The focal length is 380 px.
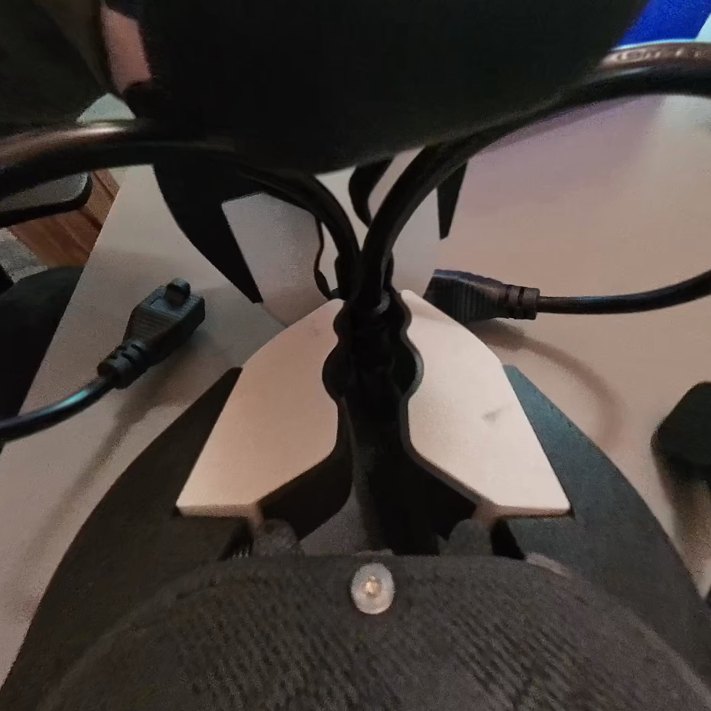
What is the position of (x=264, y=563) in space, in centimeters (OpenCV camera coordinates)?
(-1.2, 2.8, 5.6)

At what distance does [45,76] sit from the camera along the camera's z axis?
133 mm

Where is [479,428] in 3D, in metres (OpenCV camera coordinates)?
(0.026, 0.014, 0.078)

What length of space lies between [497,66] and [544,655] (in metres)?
0.06

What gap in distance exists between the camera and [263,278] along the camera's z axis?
13.6cm

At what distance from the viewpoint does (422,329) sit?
0.11 meters

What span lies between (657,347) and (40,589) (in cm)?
30.7

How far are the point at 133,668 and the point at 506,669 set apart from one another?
4.2 centimetres

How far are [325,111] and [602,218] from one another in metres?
0.29

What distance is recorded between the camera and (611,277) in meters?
0.22

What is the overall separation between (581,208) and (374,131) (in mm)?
285

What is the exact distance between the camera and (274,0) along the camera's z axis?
2.6 cm

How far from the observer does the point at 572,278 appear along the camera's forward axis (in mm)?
223

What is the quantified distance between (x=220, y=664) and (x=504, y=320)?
0.667 ft

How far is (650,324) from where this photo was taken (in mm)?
199

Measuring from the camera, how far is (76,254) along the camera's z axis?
867mm

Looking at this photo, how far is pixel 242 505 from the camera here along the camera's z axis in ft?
0.22

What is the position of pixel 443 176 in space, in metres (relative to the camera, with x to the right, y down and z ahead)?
(0.023, -0.047, 0.094)
